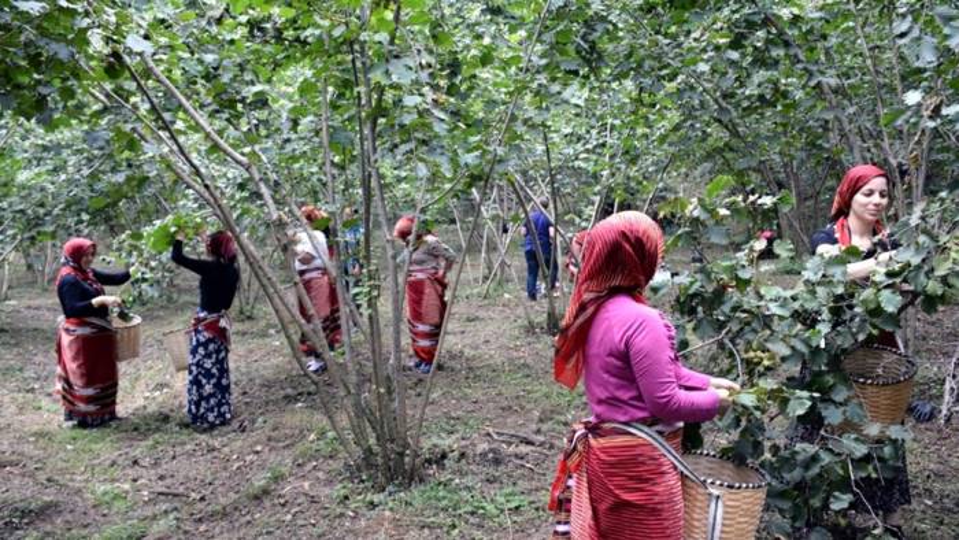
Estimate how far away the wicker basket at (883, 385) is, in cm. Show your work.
Opposite edges: (881, 346), (881, 424)
Physical span ≈ 31.5 cm
Span in pixels = 424 - 346 = 78 px
Focal length ≈ 780 px
Depth = focal length * physical span / span in pixels = 780 * 31.5 / 78 = 315.0 cm
